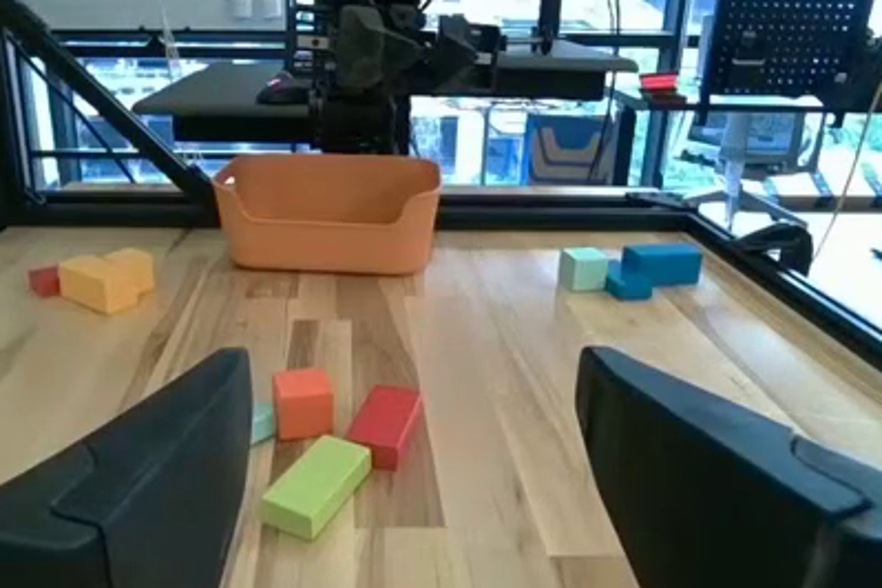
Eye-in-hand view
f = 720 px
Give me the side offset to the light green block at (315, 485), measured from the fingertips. left by 31 mm
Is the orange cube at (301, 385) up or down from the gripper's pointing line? down
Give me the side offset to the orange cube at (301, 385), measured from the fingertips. left by 42 mm
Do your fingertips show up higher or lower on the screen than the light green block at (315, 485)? higher
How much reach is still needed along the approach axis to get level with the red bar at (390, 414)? 253 mm
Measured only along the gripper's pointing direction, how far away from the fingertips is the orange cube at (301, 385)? 259 mm
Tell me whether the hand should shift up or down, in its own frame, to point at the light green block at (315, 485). down
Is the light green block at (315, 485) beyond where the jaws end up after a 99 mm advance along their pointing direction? yes
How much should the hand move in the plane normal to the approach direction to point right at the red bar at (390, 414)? right by 8 mm and down by 172 mm
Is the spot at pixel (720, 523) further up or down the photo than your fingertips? down
